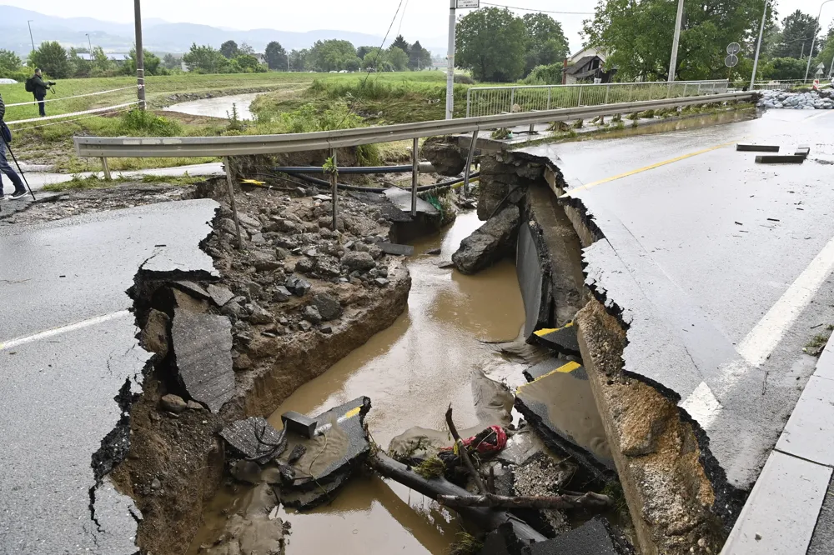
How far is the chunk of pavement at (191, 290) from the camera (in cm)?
544.5
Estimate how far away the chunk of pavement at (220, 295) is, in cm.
575.4
